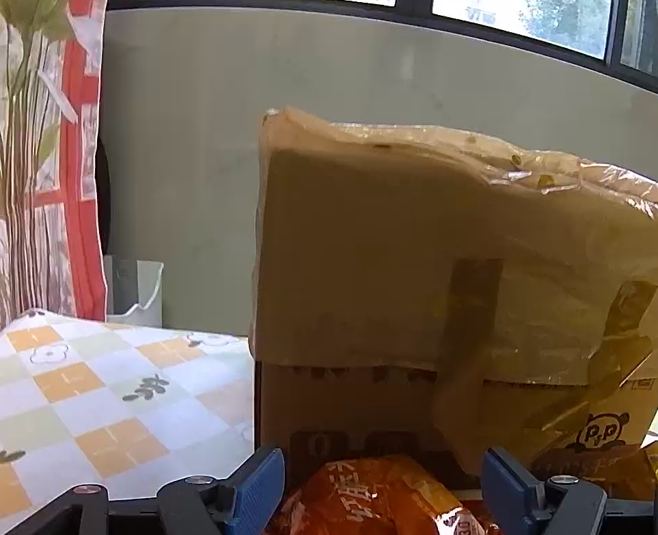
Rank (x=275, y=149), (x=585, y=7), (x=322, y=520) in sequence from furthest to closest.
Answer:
(x=585, y=7) > (x=275, y=149) > (x=322, y=520)

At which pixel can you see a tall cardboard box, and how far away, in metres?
(458, 283), 0.267 metres

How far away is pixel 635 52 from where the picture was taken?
1.549 metres

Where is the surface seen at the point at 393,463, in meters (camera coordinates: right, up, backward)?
(0.035, -0.107, -0.264)

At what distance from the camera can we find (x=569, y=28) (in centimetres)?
149.9

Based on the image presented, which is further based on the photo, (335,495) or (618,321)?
(618,321)

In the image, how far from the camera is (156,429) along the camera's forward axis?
360 millimetres

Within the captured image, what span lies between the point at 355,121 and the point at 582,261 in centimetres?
121.3

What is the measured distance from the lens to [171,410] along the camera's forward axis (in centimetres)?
38.6

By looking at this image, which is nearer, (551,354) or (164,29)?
(551,354)

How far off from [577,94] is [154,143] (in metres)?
1.276

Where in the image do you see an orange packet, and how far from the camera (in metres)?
(382, 529), 0.207 metres

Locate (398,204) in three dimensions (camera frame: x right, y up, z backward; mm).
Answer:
(34, 31, -252)

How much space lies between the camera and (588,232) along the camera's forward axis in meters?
0.259

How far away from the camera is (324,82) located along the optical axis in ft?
4.473

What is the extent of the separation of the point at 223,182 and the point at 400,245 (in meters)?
1.225

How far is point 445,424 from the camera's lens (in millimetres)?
284

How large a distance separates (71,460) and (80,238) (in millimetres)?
479

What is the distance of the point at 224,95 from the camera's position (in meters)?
1.343
